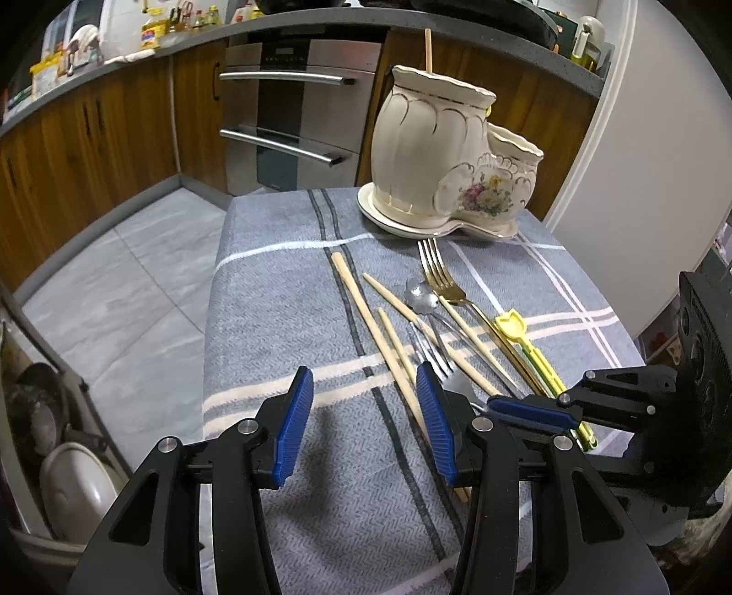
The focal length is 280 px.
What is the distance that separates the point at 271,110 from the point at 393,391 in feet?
2.723

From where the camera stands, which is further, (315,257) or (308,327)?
(315,257)

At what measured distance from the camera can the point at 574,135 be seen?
33.5 centimetres

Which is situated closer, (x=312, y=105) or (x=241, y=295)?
(x=241, y=295)

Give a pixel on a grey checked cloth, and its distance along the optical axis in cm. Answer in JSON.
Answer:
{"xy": [283, 320], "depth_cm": 17.8}

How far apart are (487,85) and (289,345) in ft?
1.788

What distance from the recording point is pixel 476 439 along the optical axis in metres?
0.071

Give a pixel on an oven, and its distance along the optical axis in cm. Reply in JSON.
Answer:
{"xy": [293, 114], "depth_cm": 62.5}

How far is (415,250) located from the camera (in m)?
0.256

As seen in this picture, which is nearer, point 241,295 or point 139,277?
point 241,295

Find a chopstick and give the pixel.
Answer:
[428,50]

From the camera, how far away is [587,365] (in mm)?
196

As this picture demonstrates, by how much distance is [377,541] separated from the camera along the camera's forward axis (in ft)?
0.328

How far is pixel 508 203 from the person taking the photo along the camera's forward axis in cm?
23.1

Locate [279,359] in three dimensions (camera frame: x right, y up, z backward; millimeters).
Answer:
(-52, -34, -159)

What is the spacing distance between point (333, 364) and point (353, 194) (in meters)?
0.198

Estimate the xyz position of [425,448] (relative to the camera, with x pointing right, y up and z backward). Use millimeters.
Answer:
(33, -80, -138)

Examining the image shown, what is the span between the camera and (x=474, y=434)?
0.072m

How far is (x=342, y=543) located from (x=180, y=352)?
0.737 metres

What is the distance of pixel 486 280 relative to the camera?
24.5 cm

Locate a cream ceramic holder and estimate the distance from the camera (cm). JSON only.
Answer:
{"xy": [434, 151], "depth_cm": 17.9}
